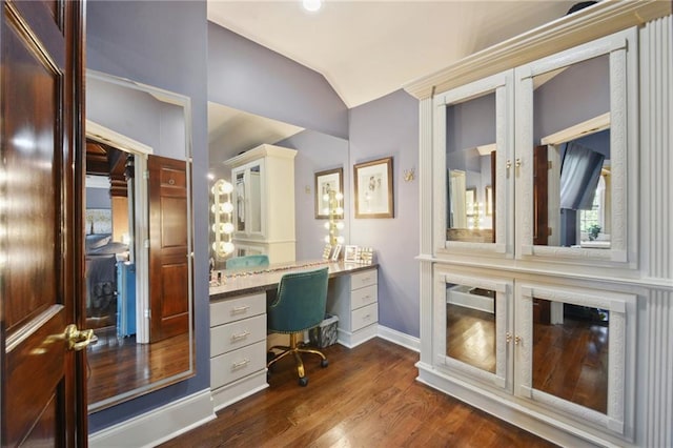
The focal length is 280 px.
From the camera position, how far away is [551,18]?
195 centimetres

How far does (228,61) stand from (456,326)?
2718 millimetres

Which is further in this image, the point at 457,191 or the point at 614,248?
the point at 457,191

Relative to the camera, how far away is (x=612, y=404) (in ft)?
4.62

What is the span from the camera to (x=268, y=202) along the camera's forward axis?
8.72 feet

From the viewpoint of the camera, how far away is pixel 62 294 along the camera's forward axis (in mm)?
807

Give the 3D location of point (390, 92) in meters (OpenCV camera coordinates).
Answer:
(0.55, -1.34, 2.81)

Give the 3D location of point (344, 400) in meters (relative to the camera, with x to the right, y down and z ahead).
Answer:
(0.06, 1.26, 1.97)

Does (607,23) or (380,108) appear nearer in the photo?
(607,23)

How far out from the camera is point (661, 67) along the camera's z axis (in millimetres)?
1256

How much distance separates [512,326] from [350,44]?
2592 millimetres

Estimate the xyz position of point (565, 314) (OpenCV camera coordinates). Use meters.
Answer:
(1.31, 0.52, 1.58)

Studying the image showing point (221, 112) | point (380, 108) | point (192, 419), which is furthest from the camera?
point (380, 108)

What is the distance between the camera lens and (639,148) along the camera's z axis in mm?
1313

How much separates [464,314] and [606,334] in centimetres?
73

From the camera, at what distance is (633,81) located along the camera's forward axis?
1322 millimetres

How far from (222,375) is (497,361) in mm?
1835

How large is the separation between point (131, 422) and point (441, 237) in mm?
2206

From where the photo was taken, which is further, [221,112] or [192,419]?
[221,112]

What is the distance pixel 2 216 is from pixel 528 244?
213cm

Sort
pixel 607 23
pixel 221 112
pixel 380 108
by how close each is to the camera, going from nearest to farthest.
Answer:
pixel 607 23
pixel 221 112
pixel 380 108

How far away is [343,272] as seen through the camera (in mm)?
2652

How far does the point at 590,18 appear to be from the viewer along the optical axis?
1.37 metres
